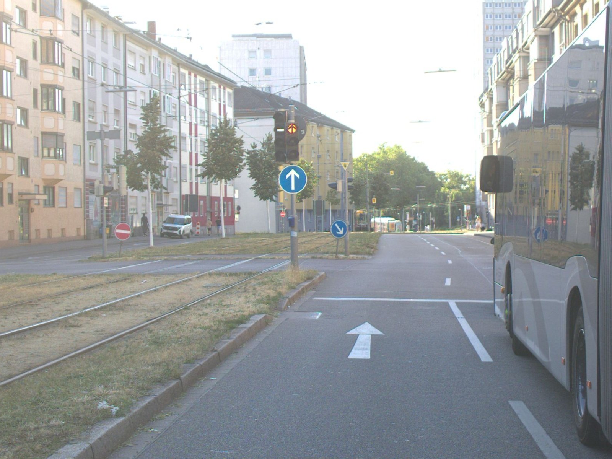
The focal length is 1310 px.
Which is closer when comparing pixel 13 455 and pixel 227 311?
pixel 13 455

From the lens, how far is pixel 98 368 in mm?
12302

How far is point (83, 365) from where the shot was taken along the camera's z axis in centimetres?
1280

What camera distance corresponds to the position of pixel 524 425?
31.9ft

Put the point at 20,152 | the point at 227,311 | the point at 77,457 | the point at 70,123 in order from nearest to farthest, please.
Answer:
the point at 77,457 < the point at 227,311 < the point at 20,152 < the point at 70,123

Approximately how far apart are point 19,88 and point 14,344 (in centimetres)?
5386

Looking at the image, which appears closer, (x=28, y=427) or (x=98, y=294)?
(x=28, y=427)

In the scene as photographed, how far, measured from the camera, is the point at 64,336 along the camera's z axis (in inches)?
647

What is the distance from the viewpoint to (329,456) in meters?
8.33

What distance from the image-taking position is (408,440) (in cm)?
894

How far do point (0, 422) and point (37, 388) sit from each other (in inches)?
81.9

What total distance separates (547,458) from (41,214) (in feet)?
223

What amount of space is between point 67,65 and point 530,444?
70889mm

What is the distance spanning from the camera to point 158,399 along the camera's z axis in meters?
9.88

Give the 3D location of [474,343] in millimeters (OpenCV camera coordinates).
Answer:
(2059, 1387, 16063)

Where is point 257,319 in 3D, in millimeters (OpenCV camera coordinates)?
(-650, 1194, 17592)

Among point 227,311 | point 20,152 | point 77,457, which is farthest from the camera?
point 20,152

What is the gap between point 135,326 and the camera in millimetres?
17679

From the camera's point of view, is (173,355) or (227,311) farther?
(227,311)

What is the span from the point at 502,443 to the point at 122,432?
8.54 ft

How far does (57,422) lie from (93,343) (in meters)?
6.92

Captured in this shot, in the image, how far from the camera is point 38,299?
77.1ft

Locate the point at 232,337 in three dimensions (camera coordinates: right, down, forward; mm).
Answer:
(-827, 1218, 14821)
